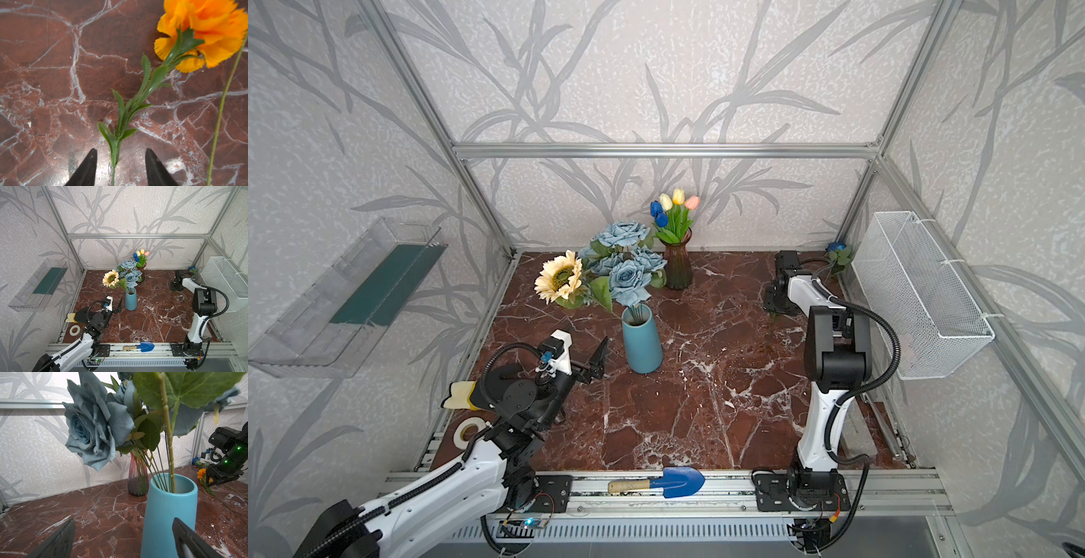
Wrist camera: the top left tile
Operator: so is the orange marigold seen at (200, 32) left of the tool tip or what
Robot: No.
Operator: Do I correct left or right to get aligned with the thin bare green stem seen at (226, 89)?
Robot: Hmm, right.
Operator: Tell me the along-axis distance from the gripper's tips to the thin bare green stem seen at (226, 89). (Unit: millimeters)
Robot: 55 mm or so.
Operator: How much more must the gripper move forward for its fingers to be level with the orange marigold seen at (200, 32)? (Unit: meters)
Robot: 0.035 m.
